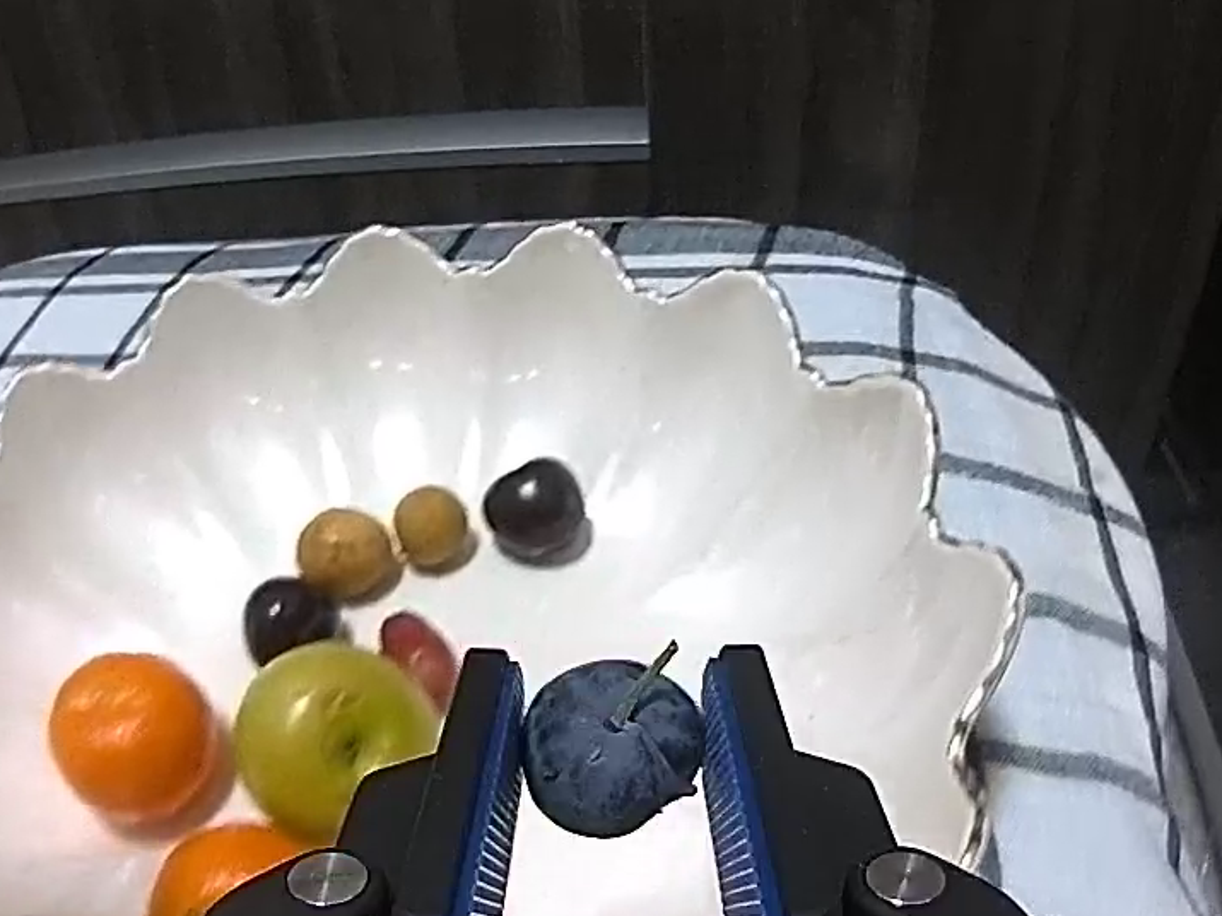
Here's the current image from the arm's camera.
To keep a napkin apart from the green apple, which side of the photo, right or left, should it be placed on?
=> Right
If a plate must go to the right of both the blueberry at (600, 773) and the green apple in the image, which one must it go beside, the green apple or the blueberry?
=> The blueberry
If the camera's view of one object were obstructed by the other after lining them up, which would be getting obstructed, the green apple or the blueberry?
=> The green apple
